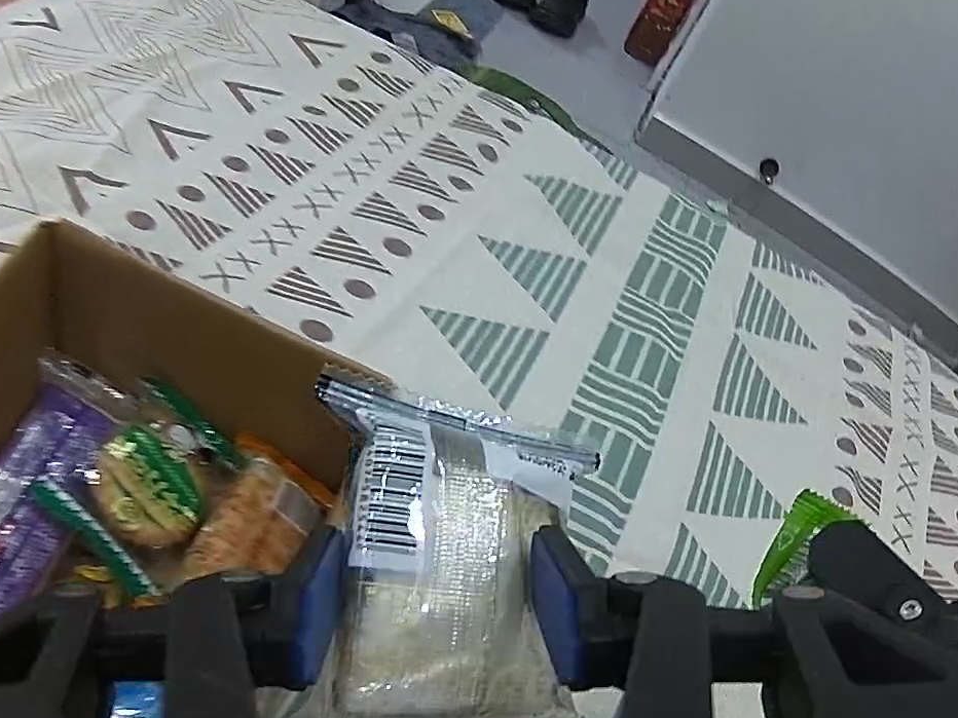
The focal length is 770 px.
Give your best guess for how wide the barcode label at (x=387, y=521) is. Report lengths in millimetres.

13 mm

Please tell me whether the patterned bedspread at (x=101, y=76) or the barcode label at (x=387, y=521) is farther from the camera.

the patterned bedspread

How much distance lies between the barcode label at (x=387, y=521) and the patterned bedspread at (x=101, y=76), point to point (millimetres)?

460 mm

